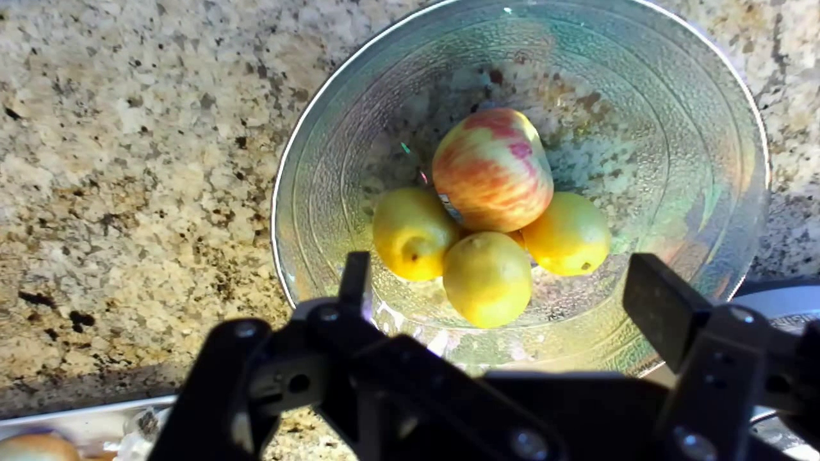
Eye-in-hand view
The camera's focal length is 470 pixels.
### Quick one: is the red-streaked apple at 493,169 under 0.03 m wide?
no

